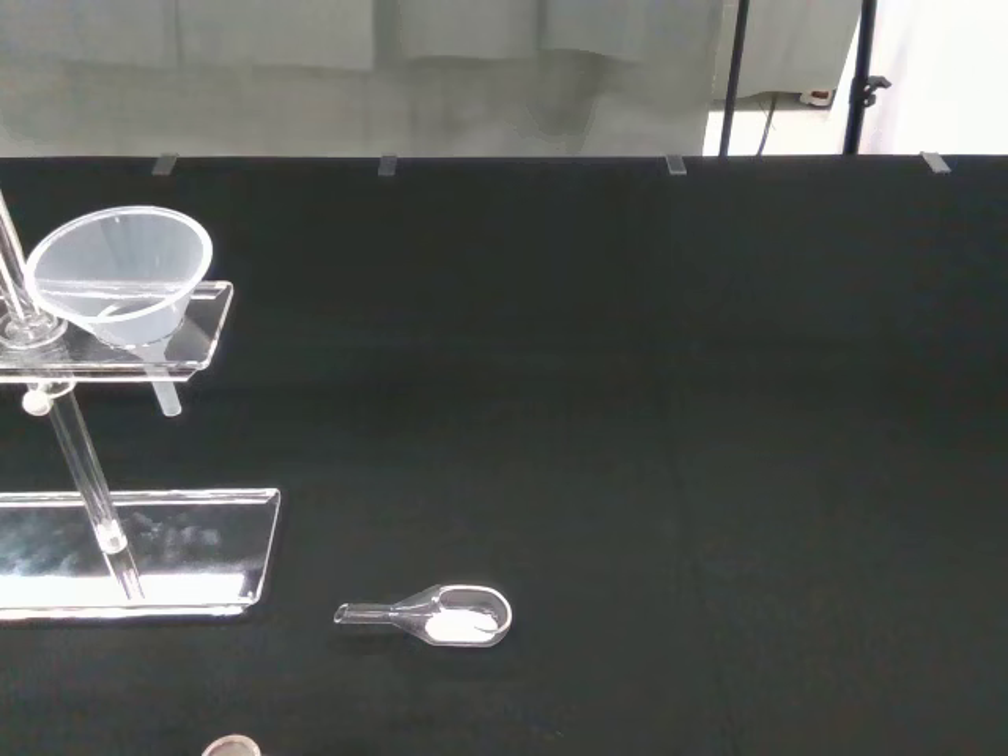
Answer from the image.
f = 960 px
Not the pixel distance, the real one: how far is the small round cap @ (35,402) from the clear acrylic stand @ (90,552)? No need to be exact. approx. 0.15 m
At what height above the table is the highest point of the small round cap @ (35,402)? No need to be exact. approx. 0.15 m
